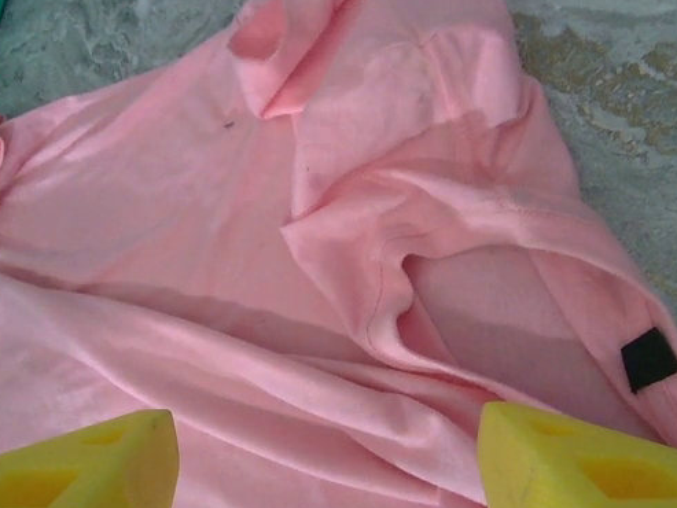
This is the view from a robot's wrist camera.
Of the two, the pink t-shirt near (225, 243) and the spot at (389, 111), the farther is the pink t-shirt near (225, 243).
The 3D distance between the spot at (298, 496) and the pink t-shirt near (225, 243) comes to thirteen centimetres.
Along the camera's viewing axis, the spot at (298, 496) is twenty-five centimetres out.
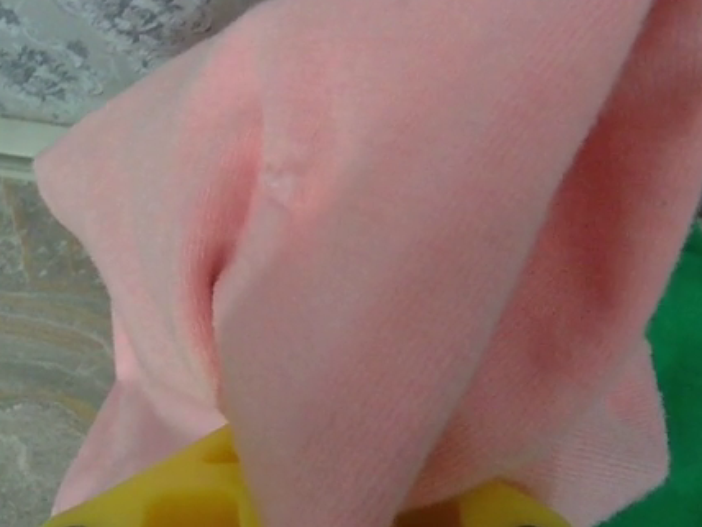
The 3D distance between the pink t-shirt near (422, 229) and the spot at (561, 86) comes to two centimetres.
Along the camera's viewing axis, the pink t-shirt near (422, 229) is seven centimetres out.
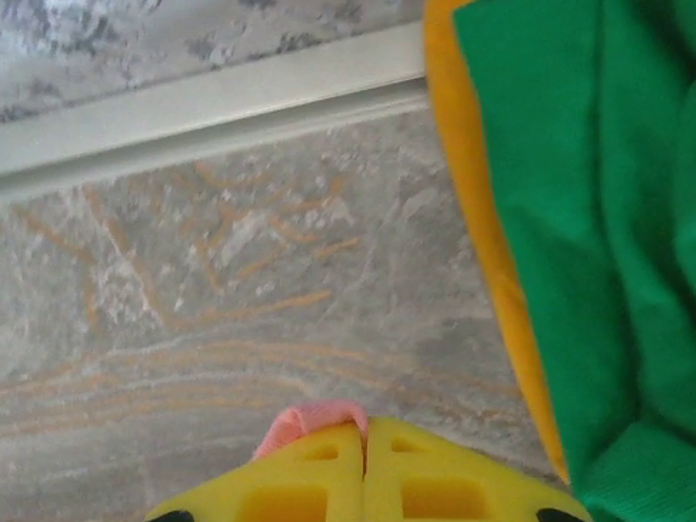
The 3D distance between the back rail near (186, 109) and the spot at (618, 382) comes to sixteen centimetres.
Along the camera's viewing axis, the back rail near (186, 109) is twenty centimetres out.
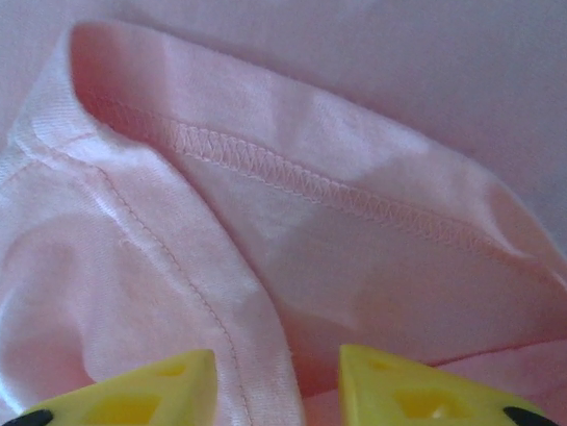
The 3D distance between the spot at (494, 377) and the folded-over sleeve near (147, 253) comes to nine centimetres.
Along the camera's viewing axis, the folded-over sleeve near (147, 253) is eleven centimetres out.
